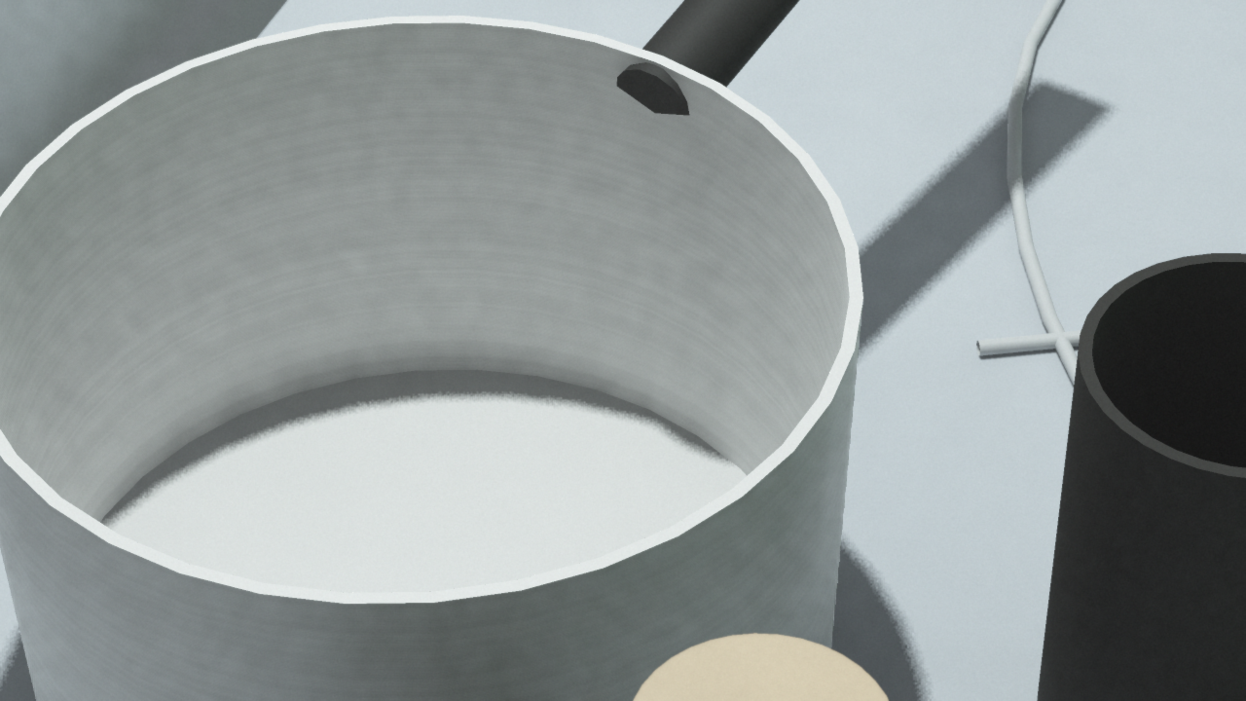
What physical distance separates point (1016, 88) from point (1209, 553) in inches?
11.50

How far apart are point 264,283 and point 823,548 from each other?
18.4 centimetres

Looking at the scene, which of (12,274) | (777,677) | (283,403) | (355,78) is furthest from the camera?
(283,403)

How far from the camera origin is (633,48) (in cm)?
75.6

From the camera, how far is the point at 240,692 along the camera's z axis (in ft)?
2.111

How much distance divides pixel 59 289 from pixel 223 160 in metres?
0.055

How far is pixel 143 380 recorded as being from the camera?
790 mm

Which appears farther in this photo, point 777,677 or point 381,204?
point 381,204

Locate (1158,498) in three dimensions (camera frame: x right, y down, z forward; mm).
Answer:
(113, 31, 659)

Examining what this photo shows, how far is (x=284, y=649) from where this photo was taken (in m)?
0.630

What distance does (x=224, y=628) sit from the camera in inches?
24.84

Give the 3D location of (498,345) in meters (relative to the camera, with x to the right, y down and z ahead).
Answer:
(-0.033, -0.001, 0.829)

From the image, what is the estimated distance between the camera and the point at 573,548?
30.89 inches

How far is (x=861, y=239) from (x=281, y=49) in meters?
0.197

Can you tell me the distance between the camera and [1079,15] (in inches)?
37.88

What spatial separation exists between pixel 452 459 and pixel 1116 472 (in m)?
0.208

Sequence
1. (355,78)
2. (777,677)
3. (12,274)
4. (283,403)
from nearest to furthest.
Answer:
(777,677)
(12,274)
(355,78)
(283,403)

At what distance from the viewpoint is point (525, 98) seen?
2.545 feet

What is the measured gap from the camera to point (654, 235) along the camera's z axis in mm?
785

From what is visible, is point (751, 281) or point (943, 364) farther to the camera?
point (943, 364)

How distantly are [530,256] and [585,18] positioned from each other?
0.174 m

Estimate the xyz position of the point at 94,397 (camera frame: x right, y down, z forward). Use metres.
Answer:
(-0.131, 0.012, 0.774)

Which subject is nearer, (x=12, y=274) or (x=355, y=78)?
(x=12, y=274)
